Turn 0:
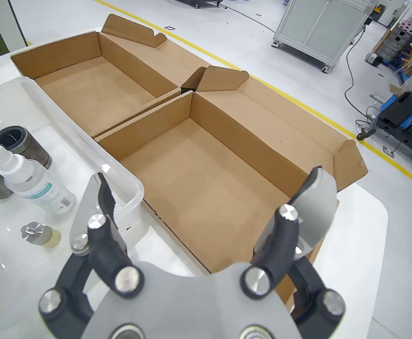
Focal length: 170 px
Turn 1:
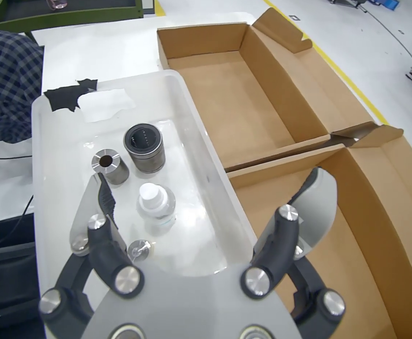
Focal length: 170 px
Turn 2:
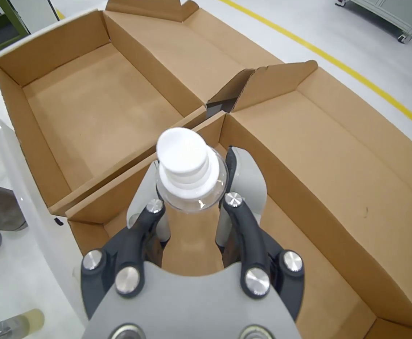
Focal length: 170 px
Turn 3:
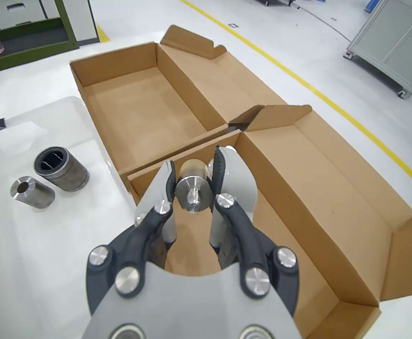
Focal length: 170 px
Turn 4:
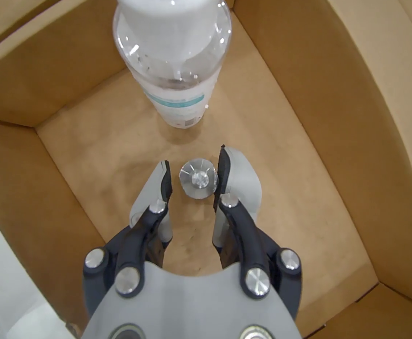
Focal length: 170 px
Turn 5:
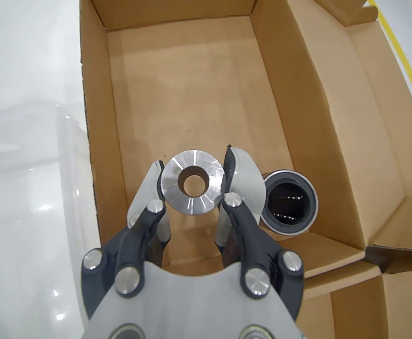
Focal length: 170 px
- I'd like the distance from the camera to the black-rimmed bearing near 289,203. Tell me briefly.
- Looks like 0.5 feet.
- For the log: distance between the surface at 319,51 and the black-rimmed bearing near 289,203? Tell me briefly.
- Straight line: 0.5 feet.
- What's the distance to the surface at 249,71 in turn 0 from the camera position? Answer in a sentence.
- I'd say 6.5 feet.
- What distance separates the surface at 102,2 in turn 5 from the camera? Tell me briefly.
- 0.6 feet or so.
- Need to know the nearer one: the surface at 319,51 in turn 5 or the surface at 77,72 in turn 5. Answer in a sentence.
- The surface at 319,51 in turn 5 sits closer.
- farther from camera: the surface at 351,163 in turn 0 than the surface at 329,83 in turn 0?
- No.
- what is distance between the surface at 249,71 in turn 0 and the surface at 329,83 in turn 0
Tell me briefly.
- Around 3.9 feet.
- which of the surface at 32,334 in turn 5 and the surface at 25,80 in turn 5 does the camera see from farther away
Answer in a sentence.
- The surface at 25,80 in turn 5 is more distant.
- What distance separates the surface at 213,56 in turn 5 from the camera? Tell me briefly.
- Roughly 0.7 feet from the viewpoint.
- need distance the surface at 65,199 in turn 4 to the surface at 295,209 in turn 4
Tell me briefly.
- 0.6 feet or so.
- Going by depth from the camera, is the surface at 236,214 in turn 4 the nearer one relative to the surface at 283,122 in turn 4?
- Yes.
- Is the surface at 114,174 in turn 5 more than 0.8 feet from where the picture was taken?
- No.
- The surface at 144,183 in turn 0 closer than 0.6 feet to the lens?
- No.
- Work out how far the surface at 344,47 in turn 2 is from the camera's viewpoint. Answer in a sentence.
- The surface at 344,47 in turn 2 sits about 5.0 feet away.
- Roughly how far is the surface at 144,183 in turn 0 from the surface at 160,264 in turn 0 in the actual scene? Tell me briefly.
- Straight line: 0.4 feet.
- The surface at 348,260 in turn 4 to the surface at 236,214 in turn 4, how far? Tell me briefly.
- Best guess: 0.6 feet.
